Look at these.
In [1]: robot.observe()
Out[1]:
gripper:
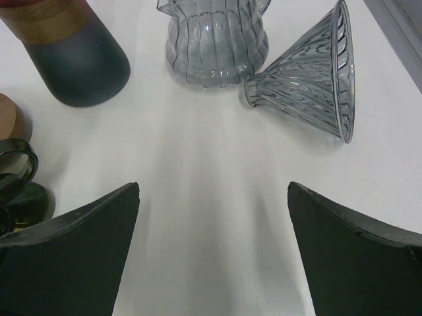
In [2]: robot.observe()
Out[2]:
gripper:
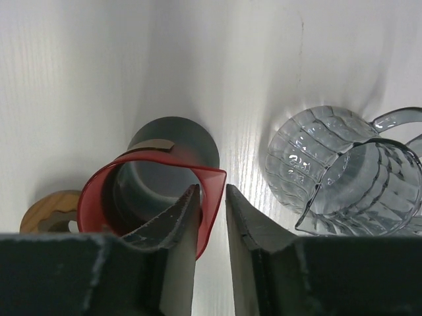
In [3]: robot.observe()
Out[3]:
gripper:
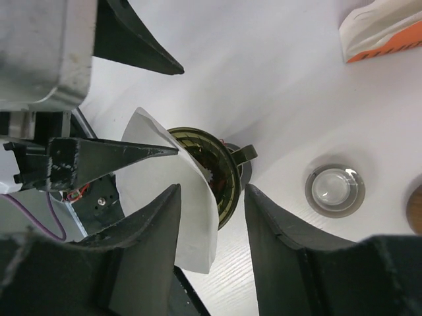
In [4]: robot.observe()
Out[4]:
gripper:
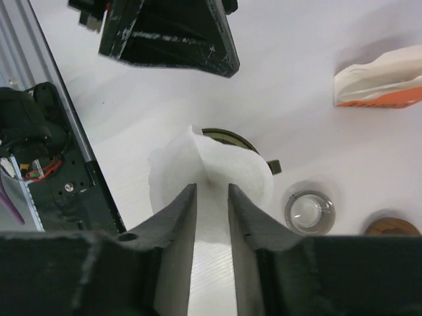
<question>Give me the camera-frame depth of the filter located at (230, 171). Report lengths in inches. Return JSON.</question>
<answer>{"estimate_in": 10.2}</answer>
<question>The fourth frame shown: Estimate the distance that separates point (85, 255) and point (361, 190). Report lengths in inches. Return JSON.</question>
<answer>{"estimate_in": 19.6}</answer>
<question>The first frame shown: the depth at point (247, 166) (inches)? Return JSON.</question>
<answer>{"estimate_in": 8.9}</answer>
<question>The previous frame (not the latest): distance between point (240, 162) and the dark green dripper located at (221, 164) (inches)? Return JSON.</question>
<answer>{"estimate_in": 0.7}</answer>
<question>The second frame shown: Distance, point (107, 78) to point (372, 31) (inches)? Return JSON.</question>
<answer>{"estimate_in": 9.9}</answer>
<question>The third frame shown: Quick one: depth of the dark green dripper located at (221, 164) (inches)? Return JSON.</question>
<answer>{"estimate_in": 9.5}</answer>
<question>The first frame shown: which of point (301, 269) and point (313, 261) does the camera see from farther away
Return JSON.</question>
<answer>{"estimate": "point (301, 269)"}</answer>
